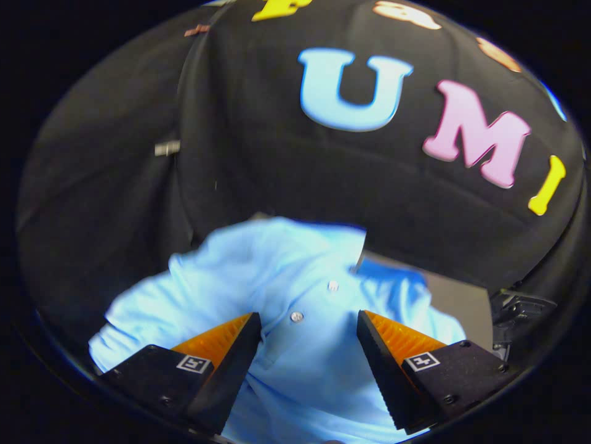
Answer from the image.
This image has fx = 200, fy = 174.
Find the real distance, not the image one, between the surface at (231, 103) and the black cloth wall at (343, 172). (in millimeters) Roughly is fine.

534

How far into the scene is the surface at (165, 249), counting from the camera, in millimeters? Roughly is fine.

765

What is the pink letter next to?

The pink letter M is next to the light blue letter U on the black cloth.

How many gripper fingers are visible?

Two fingers

The black cloth wall at (343, 172) closer than 400 millimetres to the lens?

No

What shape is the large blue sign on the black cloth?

It is shaped like the letter U.

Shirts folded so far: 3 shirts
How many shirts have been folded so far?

3 shirts

